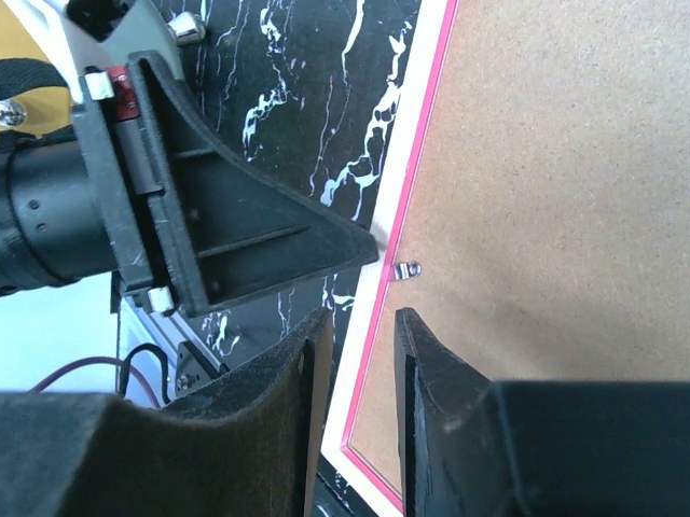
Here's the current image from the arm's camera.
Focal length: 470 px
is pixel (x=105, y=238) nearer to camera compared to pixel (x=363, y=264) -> yes
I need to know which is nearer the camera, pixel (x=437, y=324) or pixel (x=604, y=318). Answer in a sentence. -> I'd say pixel (x=604, y=318).
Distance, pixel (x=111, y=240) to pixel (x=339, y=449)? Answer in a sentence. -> That's roughly 0.173 meters.
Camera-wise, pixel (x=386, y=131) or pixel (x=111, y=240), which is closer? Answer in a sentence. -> Pixel (x=111, y=240) sits closer.
